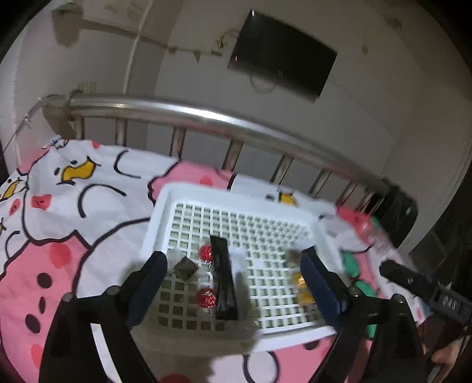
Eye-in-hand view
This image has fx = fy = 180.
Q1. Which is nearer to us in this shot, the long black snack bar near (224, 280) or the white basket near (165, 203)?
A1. the long black snack bar

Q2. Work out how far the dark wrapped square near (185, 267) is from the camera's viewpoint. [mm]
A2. 199 millimetres

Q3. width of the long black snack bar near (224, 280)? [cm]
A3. 2.2 centimetres

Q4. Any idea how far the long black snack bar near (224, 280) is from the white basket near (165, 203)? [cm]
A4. 14.2 centimetres

